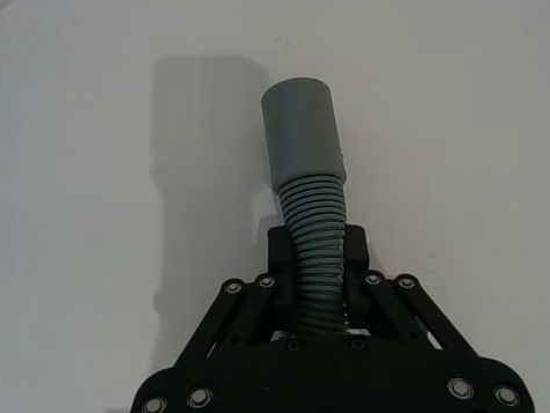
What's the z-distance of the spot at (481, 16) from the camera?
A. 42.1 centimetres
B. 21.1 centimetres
B. 21.1 centimetres

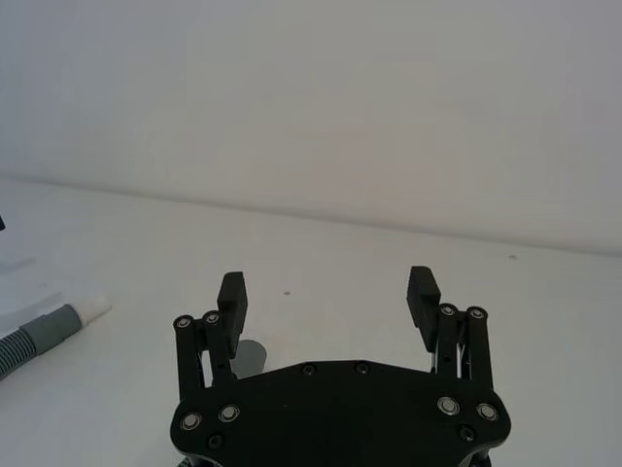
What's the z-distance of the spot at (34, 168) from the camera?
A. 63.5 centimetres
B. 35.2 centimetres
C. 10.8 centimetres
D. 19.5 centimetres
A. 63.5 centimetres

